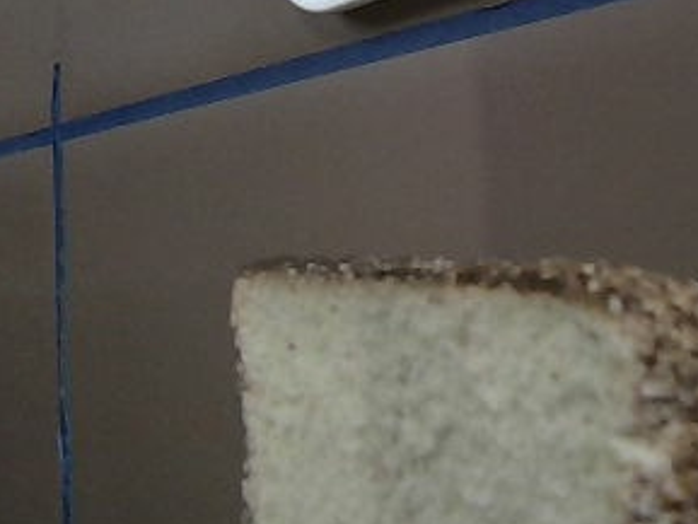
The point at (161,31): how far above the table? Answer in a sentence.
The point at (161,31) is 0.0 centimeters above the table.
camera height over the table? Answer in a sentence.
The lens's height over the table is 28.8 centimeters.
